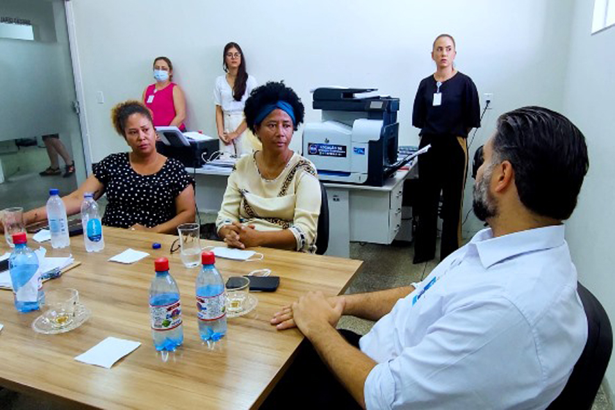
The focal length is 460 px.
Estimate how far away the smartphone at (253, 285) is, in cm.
138.5
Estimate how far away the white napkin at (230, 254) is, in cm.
167.2
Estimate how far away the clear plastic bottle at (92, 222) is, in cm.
172.9
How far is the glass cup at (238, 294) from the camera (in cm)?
130.1
